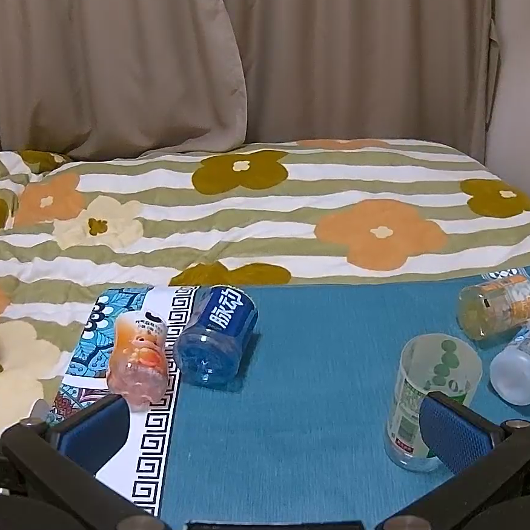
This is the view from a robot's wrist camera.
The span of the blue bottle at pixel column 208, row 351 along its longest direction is 10.2 centimetres.
